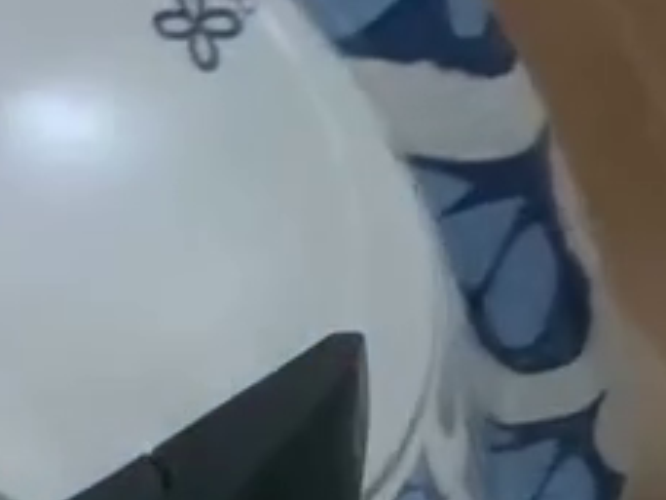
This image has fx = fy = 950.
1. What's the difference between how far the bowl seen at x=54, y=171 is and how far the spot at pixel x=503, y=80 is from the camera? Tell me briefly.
by 3.1 inches
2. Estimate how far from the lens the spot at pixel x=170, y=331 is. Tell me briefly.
Roughly 6.2 inches from the viewpoint.
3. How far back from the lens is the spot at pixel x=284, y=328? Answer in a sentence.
I'd say 5.8 inches.
